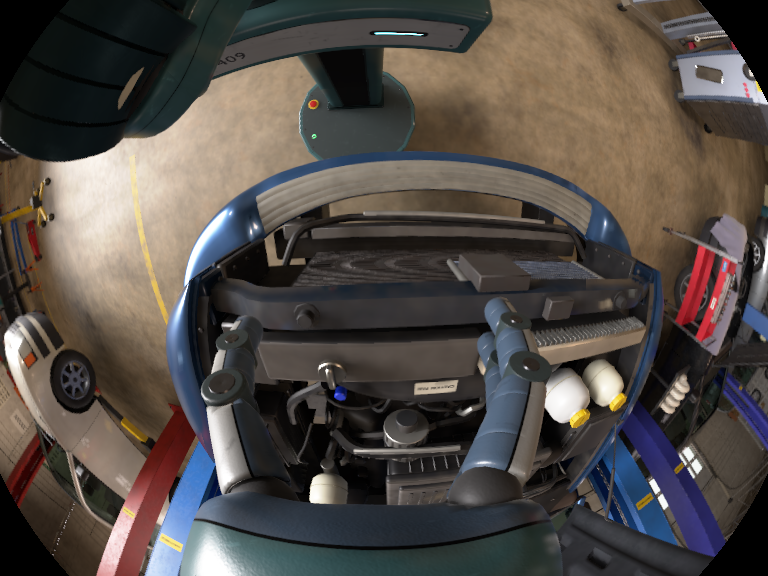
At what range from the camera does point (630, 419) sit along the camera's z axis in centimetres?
158.5

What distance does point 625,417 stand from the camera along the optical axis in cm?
60.6

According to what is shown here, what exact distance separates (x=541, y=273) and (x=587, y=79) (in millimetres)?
1756

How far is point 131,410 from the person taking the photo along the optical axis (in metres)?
2.361

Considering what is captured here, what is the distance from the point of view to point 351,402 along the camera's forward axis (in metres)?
0.739

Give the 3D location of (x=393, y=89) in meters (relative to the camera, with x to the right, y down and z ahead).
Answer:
(0.042, -0.873, 0.896)

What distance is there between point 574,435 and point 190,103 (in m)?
1.106

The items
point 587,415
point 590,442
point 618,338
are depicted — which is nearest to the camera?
point 618,338

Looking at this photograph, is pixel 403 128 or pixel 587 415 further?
pixel 403 128

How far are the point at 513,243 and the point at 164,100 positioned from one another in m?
0.928

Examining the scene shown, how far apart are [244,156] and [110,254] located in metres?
1.743

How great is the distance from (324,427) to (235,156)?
1.684 meters

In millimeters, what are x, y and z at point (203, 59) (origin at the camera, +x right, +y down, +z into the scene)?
(-100, -126, 76)

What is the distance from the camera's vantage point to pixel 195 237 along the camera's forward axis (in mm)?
1375

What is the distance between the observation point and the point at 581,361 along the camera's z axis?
0.685 m

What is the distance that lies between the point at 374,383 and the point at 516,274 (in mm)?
362

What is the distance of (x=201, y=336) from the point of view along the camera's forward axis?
468 millimetres

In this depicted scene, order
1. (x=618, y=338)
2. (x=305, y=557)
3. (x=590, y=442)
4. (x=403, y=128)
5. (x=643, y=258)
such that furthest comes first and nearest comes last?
(x=643, y=258), (x=403, y=128), (x=590, y=442), (x=618, y=338), (x=305, y=557)

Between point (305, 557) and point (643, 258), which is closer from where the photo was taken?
point (305, 557)

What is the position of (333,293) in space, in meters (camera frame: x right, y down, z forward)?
(-0.081, 0.009, 0.408)

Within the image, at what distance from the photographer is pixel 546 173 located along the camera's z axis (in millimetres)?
716

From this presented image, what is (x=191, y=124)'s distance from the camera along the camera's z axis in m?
1.062

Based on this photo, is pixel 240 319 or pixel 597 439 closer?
pixel 240 319
